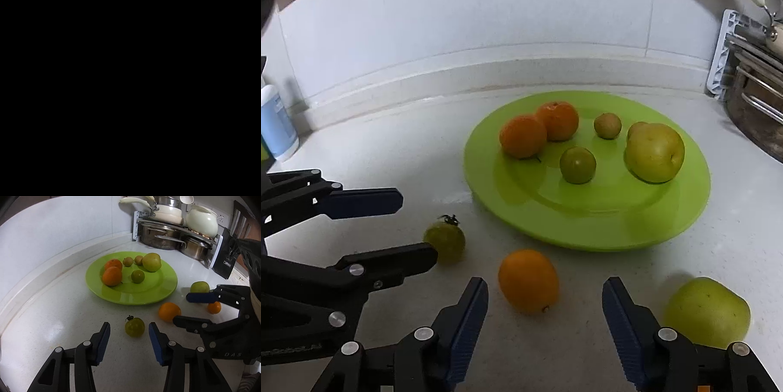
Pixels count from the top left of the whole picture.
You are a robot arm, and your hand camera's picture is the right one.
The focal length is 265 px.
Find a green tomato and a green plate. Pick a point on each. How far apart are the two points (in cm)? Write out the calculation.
Green tomato: pixel (445, 241), depth ≈ 15.4 cm
Green plate: pixel (584, 225), depth ≈ 17.2 cm
Gap across the image ≈ 8.7 cm
Depth gap = 17.2 - 15.4 = 1.8 cm
Straight-line distance = sqrt(gap across the image^2 + depth gap^2) = sqrt(8.7^2 + 1.8^2) = 8.9 cm
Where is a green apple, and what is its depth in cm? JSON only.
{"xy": [707, 313], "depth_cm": 10.1}
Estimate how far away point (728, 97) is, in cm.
31.7
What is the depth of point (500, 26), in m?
0.29
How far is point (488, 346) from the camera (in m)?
0.13
